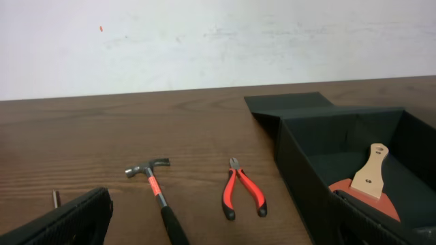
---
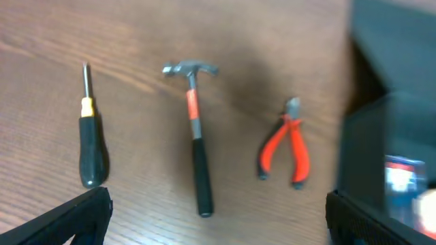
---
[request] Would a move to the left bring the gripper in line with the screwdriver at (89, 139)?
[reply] Yes.
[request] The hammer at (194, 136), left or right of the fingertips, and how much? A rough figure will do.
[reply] Left: 3cm.
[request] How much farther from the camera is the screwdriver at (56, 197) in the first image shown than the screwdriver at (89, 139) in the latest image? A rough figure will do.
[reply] 7cm.
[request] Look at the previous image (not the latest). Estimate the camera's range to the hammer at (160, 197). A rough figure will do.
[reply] Approximately 29cm.
